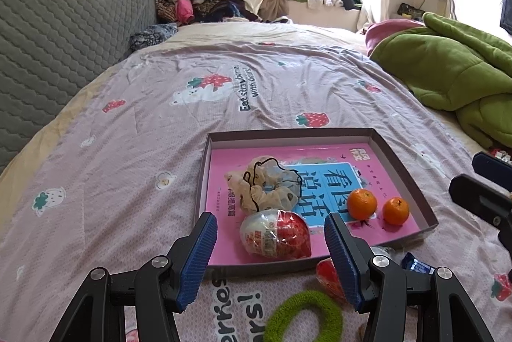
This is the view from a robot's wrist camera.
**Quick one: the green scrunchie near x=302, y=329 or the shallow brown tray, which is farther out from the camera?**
The shallow brown tray

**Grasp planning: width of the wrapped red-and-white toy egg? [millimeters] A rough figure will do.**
71 mm

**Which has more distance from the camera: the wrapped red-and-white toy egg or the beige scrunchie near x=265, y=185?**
The beige scrunchie

